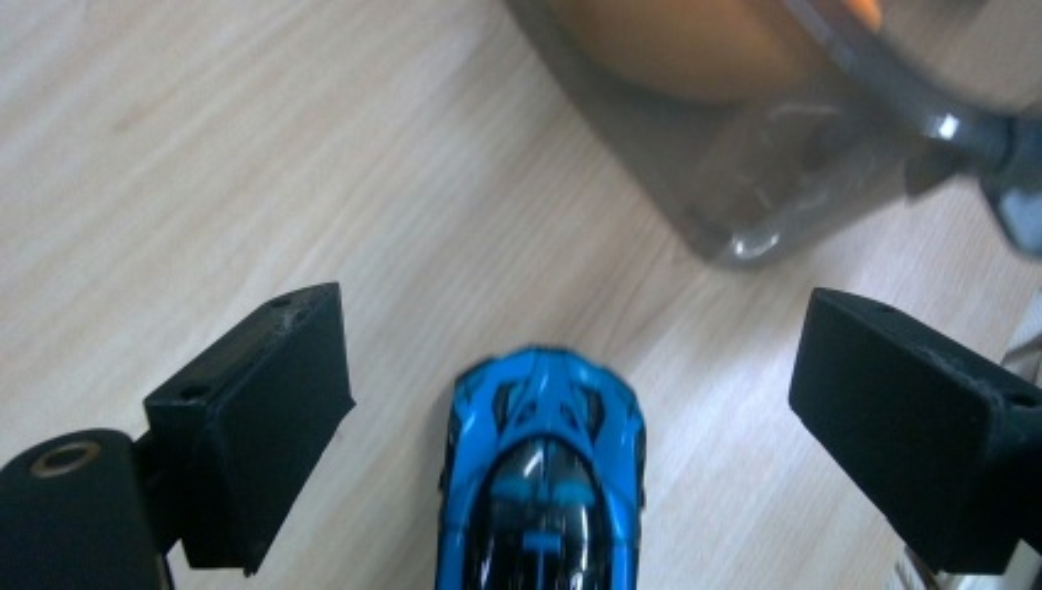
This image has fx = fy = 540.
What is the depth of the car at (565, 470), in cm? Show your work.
Physical size ≈ 6.4 cm
Edge pixels: (446, 466), (642, 473)
Size in the image = √((642 − 446)² + (473 − 466)²) = 196 px
Distance from the camera = focal length × physical size / size in the image = 540 × 6.4 / 196 = 17.6 cm
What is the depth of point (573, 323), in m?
0.21
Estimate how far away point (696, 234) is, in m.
0.22
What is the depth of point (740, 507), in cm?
19.4
